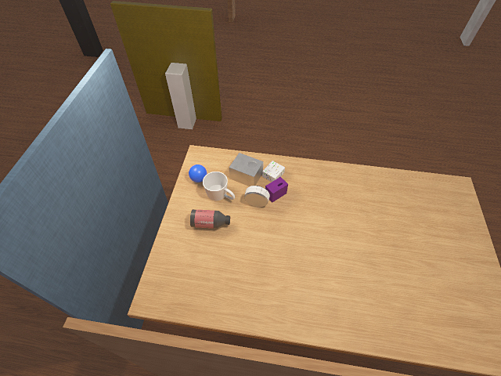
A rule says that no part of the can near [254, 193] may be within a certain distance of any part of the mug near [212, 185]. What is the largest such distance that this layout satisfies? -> roughly 3 cm
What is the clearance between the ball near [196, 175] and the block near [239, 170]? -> roughly 8 cm
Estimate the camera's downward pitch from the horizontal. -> roughly 54°
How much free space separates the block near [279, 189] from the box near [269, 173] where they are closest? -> roughly 2 cm
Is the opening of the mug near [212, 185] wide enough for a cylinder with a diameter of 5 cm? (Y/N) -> Y
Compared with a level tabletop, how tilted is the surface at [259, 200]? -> roughly 89°
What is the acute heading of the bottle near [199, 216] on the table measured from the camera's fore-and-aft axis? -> roughly 87°
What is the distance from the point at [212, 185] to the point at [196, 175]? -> roughly 7 cm
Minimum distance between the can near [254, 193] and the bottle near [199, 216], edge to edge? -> roughly 8 cm
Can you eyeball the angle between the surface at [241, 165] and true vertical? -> roughly 90°
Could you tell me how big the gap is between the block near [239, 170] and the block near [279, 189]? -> roughly 5 cm
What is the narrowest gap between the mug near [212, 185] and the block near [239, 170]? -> roughly 4 cm
